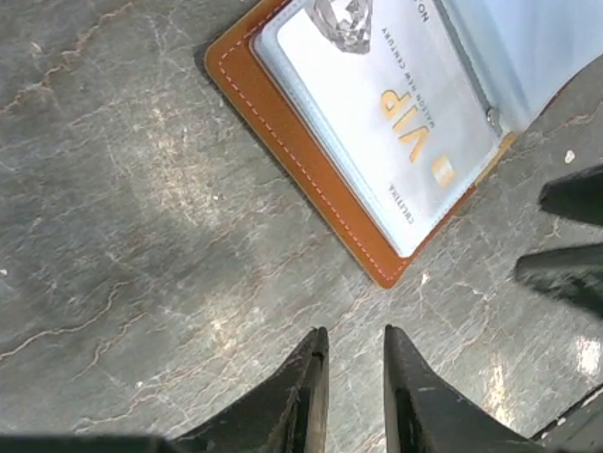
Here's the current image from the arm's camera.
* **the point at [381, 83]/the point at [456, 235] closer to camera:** point at [381, 83]
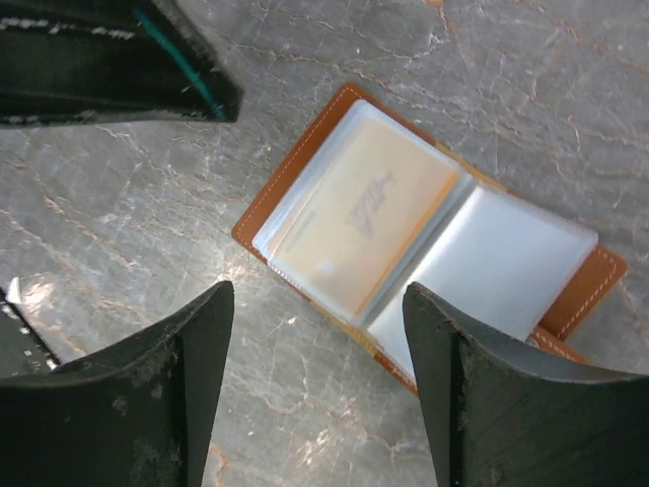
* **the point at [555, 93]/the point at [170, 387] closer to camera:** point at [170, 387]
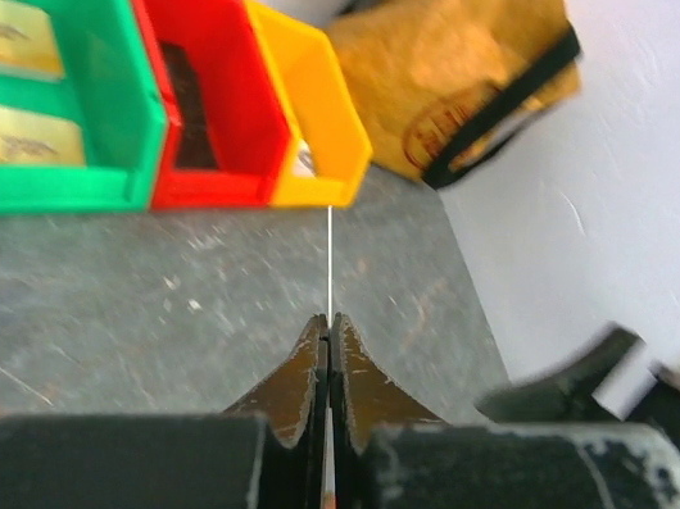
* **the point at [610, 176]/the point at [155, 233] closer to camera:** point at [155, 233]
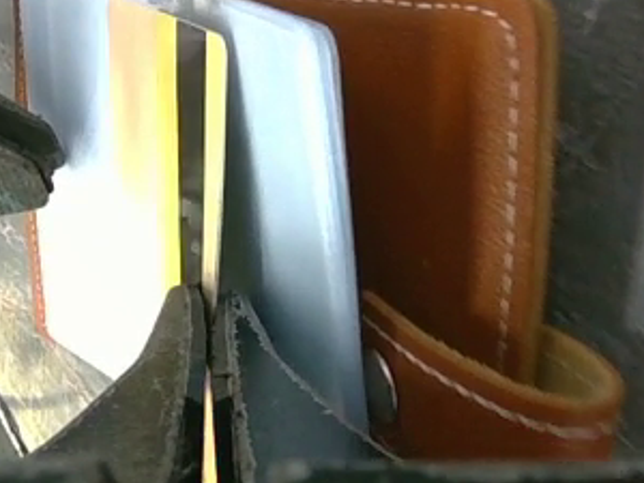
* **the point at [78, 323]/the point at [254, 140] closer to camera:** point at [254, 140]
